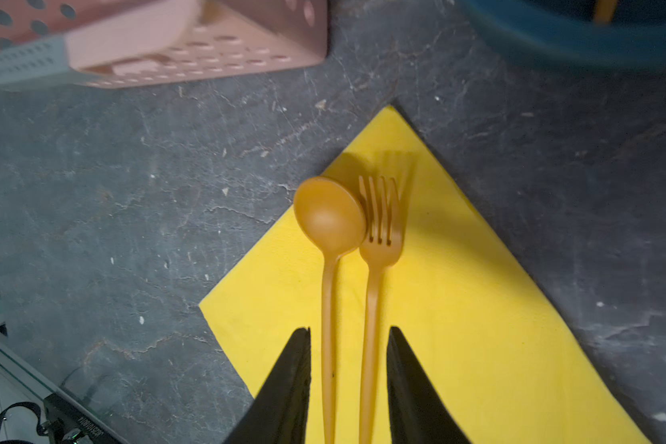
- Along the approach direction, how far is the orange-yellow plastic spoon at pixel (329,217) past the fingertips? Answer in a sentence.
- The approach-axis offset between the TCP and the orange-yellow plastic spoon at pixel (329,217) is 5.6 centimeters.
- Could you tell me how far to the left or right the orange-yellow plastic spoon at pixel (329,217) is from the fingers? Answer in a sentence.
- The TCP must translate sideways to align with the orange-yellow plastic spoon at pixel (329,217), by 0.8 centimeters to the left.
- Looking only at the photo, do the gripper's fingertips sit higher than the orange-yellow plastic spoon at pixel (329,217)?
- No.
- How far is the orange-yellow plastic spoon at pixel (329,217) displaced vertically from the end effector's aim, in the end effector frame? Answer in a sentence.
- The up/down move of the end effector in its own frame that lines it up with the orange-yellow plastic spoon at pixel (329,217) is 1.6 centimeters up.
